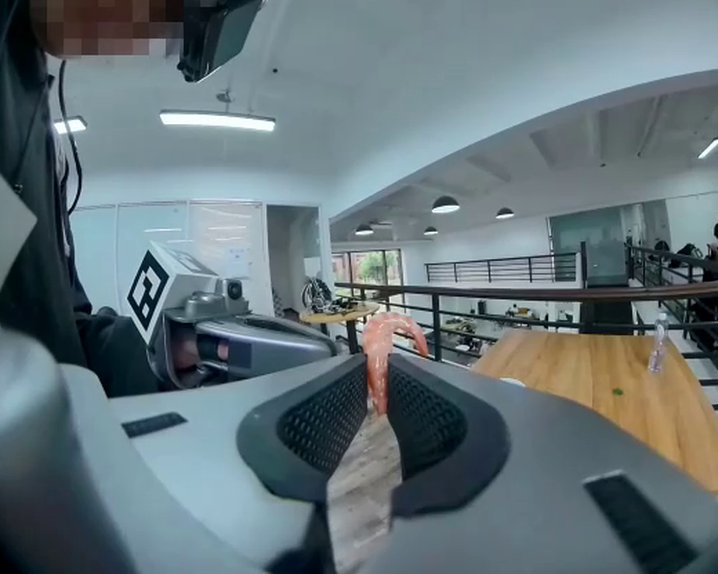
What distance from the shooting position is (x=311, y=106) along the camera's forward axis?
2.166m

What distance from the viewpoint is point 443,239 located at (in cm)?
671.9

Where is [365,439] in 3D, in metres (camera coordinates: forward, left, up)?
(1.303, -0.027, -1.057)

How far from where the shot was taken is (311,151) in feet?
8.979

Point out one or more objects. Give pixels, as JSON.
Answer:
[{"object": "table", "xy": [613, 393]}, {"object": "pink shrimp", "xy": [381, 355]}, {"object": "clear bottle", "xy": [660, 342]}]

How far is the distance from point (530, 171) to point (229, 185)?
6375mm

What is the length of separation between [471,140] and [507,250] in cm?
519.3

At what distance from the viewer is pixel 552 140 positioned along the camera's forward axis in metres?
2.444

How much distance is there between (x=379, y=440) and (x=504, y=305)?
734.1cm

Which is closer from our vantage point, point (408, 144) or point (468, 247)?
point (408, 144)

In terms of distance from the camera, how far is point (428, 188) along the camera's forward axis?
4.818m

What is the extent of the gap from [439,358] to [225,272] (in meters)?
2.597

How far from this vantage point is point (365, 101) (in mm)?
1981

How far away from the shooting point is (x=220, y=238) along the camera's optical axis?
231.7 cm

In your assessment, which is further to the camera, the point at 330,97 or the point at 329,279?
the point at 329,279

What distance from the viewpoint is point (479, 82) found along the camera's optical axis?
34.92 inches

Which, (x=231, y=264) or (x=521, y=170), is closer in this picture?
(x=231, y=264)

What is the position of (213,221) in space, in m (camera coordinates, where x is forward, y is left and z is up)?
(2.265, 1.837, 0.768)
